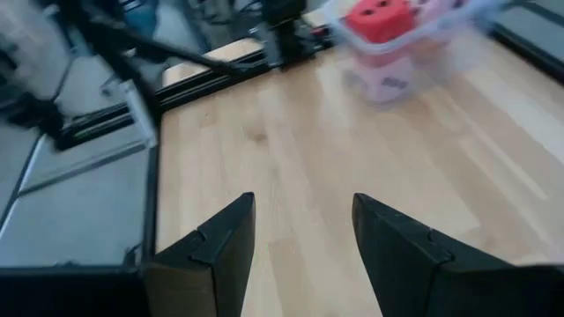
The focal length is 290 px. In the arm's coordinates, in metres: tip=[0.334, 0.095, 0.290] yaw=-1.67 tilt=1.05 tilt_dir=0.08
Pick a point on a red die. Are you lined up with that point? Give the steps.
Red die: pixel (373, 20)
Where the gripper would land if lowered vertically: below the image
Gap right in the image ≈ 0.087 m
Gap up in the image ≈ 0.357 m
Image right, in the arm's axes = (cos(yaw), sin(yaw)) = (cos(-1.67), sin(-1.67)) = (-0.099, -0.995)
Image up, in the arm's axes = (-sin(yaw), cos(yaw)) = (0.995, -0.099)
Move = gap right × image right + gap up × image up = 0.087 × (-0.099, -0.995) + 0.357 × (0.995, -0.099) = (0.347, -0.122) m
Target = tip + move = (0.334, 0.095) + (0.347, -0.122) = (0.681, -0.027) m
Length of the move = √(0.347² + (-0.122)²) = 0.368 m
Lined up (within 0.02 m)? 0.368 ≥ 0.02, so no
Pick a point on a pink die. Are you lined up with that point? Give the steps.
Pink die: pixel (389, 84)
Where the gripper would land if lowered vertically: below the image
Gap right in the image ≈ 0.106 m
Gap up in the image ≈ 0.346 m
Image right, in the arm's axes = (cos(yaw), sin(yaw)) = (cos(-1.67), sin(-1.67)) = (-0.099, -0.995)
Image up, in the arm's axes = (-sin(yaw), cos(yaw)) = (0.995, -0.099)
Move = gap right × image right + gap up × image up = 0.106 × (-0.099, -0.995) + 0.346 × (0.995, -0.099) = (0.334, -0.140) m
Target = tip + move = (0.334, 0.095) + (0.334, -0.140) = (0.668, -0.045) m
Length of the move = √(0.334² + (-0.140)²) = 0.362 m
Lined up (within 0.02 m)? 0.362 ≥ 0.02, so no
